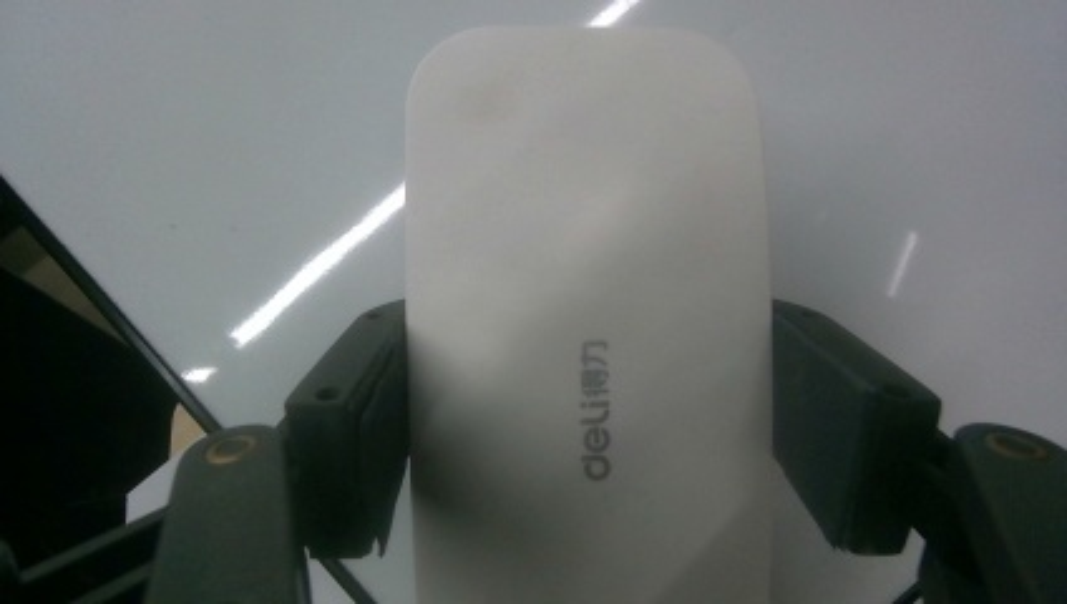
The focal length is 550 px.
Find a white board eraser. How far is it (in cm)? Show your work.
Pixel: (590, 280)
Edges: (409, 318), (769, 313)
Span in the image = sqrt((769 - 409)^2 + (318 - 313)^2) = 360 px
True span ≈ 6.1 cm
Distance = focal length * true span / span in the image = 550 * 6.1 / 360 = 9.3 cm
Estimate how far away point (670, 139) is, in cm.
9.6
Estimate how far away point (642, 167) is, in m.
0.095
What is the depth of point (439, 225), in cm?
9.3
